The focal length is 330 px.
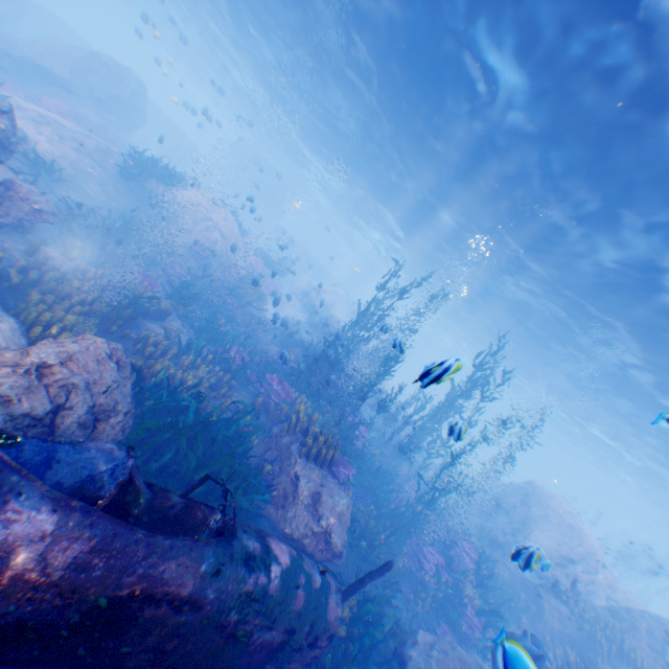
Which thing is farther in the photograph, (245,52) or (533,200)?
(245,52)

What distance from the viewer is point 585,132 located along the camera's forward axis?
9.56m

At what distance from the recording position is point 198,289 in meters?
14.4

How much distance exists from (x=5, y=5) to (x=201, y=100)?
37.7 metres

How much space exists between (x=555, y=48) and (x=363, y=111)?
11640 millimetres

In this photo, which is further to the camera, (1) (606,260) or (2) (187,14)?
(2) (187,14)

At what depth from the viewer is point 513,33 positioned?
898cm

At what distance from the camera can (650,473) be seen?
92.7 feet

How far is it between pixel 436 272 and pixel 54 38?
31765 mm

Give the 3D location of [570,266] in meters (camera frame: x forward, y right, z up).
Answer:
(14.87, 10.48, 3.04)

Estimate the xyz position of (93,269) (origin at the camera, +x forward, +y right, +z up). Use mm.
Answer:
(8797, -6336, 1718)

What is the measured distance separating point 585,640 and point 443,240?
21.1m

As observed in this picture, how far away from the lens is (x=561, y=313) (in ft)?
61.4

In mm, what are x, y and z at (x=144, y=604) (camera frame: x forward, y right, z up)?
(2943, -1669, -2378)

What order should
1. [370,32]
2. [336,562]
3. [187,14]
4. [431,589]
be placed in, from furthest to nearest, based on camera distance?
[187,14], [370,32], [431,589], [336,562]

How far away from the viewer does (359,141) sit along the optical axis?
2162 cm

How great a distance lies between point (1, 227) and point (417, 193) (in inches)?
771

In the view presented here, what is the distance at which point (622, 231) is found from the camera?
11258 millimetres

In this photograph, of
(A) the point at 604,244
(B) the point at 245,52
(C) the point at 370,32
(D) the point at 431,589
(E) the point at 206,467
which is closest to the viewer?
(E) the point at 206,467

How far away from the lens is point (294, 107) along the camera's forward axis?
2572 cm

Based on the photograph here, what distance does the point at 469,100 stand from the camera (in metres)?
11.9

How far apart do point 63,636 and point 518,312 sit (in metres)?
25.7

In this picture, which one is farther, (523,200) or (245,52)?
(245,52)
